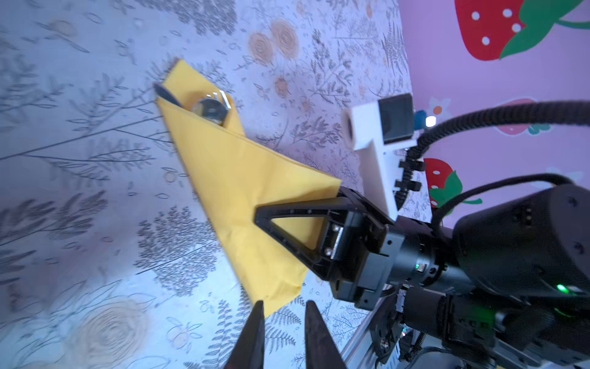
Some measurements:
Input: How far does the camera sit from the utensils seen at (210, 108)? Roughly is fine. Use a full sentence.
Output: The camera depth at the utensils seen at (210, 108) is 17 centimetres.
Input: From this vantage point, how far off is the spot at (388, 205)? Roughly is fine. Use a full sentence.
Output: The z-distance from the camera to the spot at (388, 205) is 16 centimetres.
Input: how far away is the spot at (156, 35) from the camera in this shot
Roughly is fine. Use a full sentence.
Output: Looking through the camera, the spot at (156, 35) is about 15 centimetres away.
Input: Guess how far the spot at (261, 180) is from the lens. Roughly is fine. Use a full sentence.
Output: The z-distance from the camera to the spot at (261, 180) is 17 centimetres.
Input: Is the gap between the camera and the spot at (133, 281) smaller than 7 centimetres?
Output: no
Input: If I'm looking through this camera, how far away is the spot at (101, 266)? Roughly is fine. Use a full sentence.
Output: From the viewpoint of this photo, the spot at (101, 266) is 13 centimetres away.
Input: how far away is the spot at (156, 35) from the utensils seen at (210, 108)
Roughly is fine. Use a full sentence.
Output: Going straight from the utensils seen at (210, 108) to the spot at (156, 35) covers 6 centimetres.
Input: Camera-to-spot at (185, 340) range? Roughly is fine. Use a full sentence.
Output: From the lens, the spot at (185, 340) is about 16 centimetres away.
